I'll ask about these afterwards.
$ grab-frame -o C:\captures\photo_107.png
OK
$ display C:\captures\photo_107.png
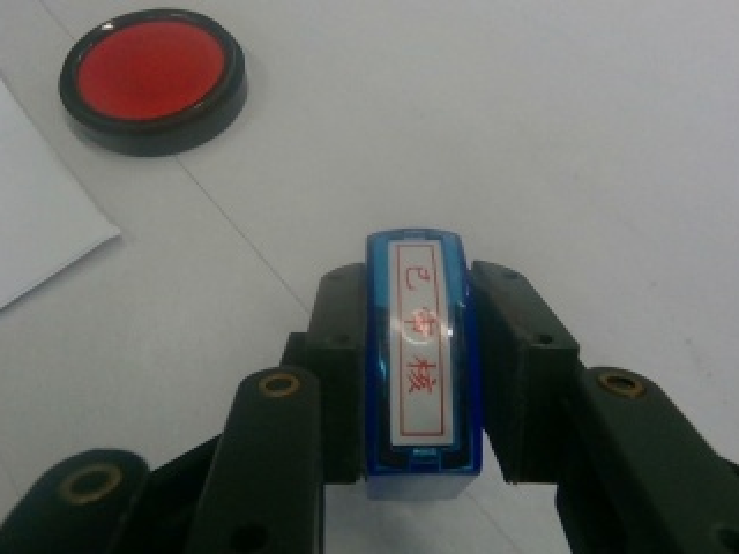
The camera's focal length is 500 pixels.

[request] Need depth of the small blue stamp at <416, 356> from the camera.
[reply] 0.084m
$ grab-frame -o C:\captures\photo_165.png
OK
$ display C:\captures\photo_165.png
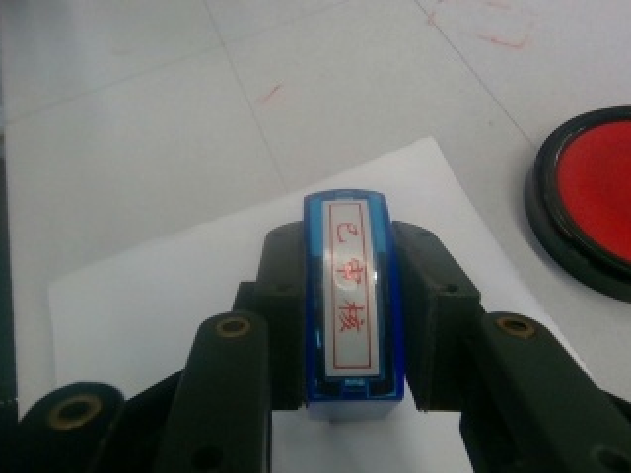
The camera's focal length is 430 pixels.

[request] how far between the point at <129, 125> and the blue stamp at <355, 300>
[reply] 0.149m
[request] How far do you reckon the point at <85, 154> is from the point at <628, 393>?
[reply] 0.211m
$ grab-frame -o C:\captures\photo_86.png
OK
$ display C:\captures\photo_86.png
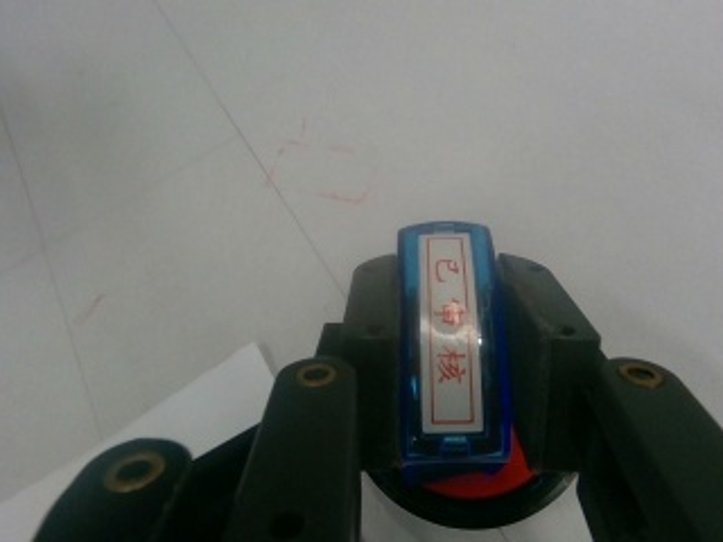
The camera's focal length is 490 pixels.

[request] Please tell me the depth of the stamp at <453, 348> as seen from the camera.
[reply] 0.082m
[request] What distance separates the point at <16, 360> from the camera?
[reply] 0.188m
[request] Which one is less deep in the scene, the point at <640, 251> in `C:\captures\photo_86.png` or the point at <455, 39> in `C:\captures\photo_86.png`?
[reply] the point at <640, 251> in `C:\captures\photo_86.png`
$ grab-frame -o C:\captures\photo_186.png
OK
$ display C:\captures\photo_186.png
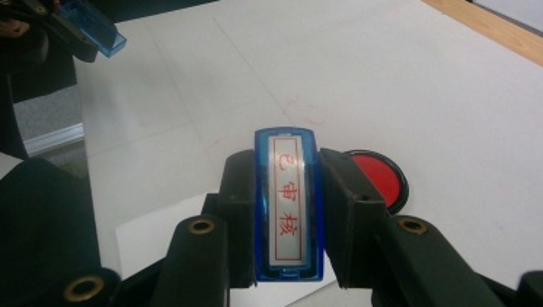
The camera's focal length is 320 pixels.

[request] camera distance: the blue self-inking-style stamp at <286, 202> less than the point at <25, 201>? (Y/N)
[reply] Y
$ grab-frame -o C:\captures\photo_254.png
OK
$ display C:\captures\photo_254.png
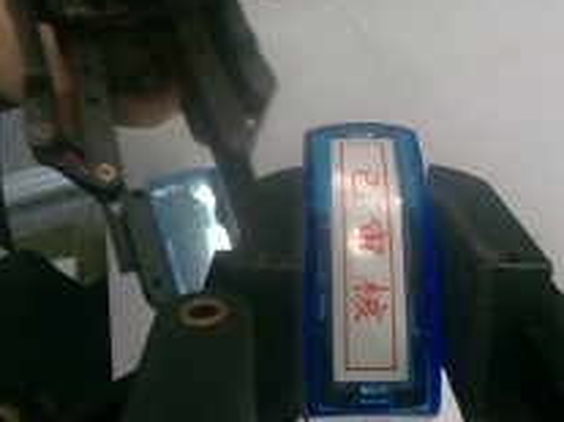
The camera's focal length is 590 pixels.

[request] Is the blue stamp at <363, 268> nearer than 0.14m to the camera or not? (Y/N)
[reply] Y
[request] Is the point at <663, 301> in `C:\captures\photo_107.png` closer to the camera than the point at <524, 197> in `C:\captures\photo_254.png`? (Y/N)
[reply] Y
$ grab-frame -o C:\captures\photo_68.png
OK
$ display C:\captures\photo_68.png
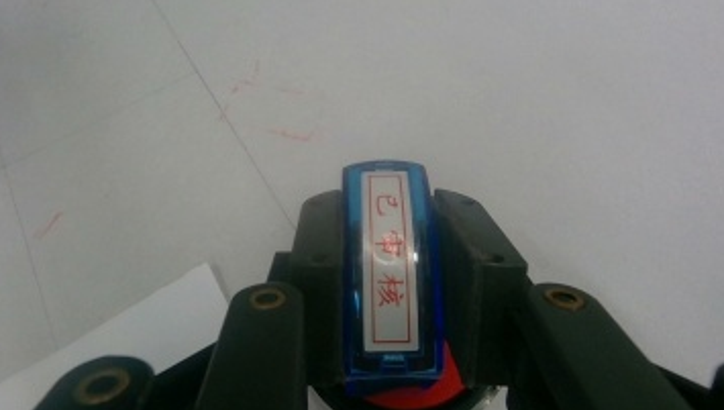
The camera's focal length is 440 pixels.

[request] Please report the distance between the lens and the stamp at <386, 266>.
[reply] 0.083m
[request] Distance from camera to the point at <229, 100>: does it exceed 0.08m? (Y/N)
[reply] Y
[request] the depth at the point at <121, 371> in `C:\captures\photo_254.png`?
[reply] 0.290m
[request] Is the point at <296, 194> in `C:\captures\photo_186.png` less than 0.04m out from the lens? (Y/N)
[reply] N
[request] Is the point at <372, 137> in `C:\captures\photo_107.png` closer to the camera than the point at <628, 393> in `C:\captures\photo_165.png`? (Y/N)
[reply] N
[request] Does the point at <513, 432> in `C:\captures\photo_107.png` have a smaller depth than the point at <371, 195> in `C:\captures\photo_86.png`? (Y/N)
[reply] Y
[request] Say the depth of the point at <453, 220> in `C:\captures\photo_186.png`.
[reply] 0.253m
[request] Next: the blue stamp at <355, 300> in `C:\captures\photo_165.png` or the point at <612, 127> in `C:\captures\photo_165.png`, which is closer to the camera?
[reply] the blue stamp at <355, 300> in `C:\captures\photo_165.png`
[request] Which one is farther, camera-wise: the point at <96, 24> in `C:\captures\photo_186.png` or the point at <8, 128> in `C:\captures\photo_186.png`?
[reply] the point at <8, 128> in `C:\captures\photo_186.png`
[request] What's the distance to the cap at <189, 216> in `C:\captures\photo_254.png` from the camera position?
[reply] 0.182m
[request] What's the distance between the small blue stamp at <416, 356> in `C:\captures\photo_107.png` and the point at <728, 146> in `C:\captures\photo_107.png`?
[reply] 0.191m
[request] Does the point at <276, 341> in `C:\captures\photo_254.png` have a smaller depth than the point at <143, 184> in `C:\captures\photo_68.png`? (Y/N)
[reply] Y
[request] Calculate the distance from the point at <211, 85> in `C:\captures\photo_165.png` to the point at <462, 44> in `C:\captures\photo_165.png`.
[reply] 0.112m
